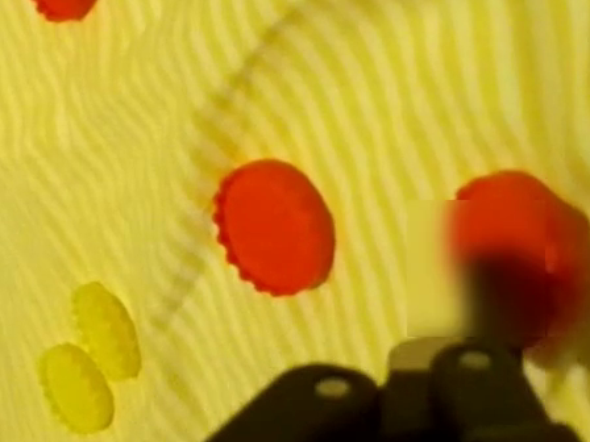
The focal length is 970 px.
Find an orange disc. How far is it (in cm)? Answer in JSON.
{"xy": [520, 255], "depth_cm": 17.3}
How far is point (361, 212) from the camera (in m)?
0.199
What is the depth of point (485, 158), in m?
0.172
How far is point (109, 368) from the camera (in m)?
0.297
